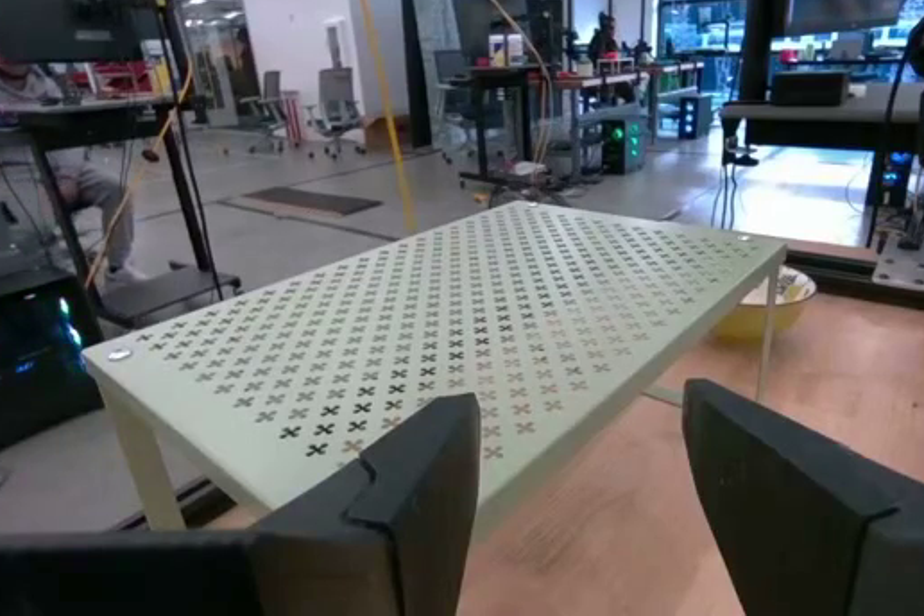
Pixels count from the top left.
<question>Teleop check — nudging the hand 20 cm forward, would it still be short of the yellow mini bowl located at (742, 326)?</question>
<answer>Yes.</answer>
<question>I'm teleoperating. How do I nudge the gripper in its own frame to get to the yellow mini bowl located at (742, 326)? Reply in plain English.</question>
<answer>You'd move 17.8 cm right, 13.6 cm down and 36.5 cm forward.</answer>
